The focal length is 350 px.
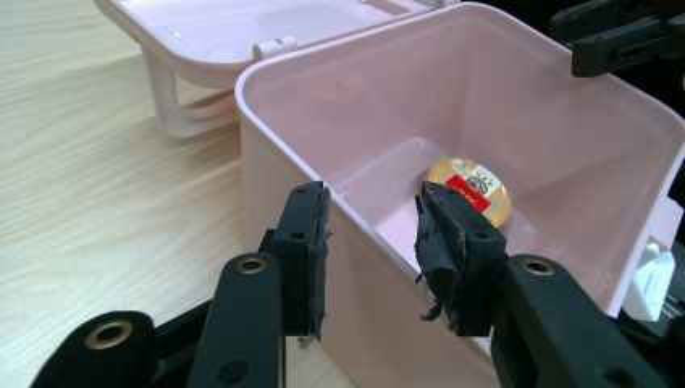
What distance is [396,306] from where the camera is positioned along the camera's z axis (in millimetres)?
104

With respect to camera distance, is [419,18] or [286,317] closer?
[286,317]

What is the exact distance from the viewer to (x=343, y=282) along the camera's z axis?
136 mm

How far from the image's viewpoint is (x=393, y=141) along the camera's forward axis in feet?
1.025

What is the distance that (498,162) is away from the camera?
29.9 centimetres

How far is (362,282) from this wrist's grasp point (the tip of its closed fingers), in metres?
0.029

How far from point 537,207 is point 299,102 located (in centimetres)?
21.8

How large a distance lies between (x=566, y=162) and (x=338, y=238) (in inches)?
8.72

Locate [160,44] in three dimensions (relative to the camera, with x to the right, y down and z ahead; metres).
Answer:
(-0.093, -0.077, 0.178)

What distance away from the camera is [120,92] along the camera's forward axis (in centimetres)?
29.3

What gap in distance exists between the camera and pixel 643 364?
47 millimetres

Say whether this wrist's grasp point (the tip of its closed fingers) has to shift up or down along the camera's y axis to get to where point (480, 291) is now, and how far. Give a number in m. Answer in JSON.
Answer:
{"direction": "down", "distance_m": 0.019}

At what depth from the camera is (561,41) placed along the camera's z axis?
0.792 feet

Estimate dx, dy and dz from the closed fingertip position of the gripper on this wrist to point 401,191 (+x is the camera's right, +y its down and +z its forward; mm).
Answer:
(39, -4, 181)

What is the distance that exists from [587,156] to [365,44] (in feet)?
0.576

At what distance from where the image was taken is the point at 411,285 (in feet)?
0.311

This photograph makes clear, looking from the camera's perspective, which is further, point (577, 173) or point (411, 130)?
point (411, 130)

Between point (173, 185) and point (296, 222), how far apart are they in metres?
0.203

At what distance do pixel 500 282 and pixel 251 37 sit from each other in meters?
0.238

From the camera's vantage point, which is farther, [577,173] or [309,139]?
[577,173]

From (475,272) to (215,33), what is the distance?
0.242m

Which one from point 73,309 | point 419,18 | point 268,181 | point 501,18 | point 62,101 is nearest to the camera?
point 268,181

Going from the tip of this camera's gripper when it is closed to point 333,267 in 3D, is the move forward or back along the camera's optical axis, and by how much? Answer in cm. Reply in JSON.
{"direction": "forward", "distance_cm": 2.7}

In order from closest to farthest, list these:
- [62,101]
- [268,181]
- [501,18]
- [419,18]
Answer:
[268,181] → [419,18] → [501,18] → [62,101]

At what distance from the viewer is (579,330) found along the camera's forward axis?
5.3cm

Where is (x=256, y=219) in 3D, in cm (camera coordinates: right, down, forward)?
(-4.7, 1.3, 19.0)

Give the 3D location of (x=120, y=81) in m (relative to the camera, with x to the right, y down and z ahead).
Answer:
(-0.193, -0.098, 0.302)
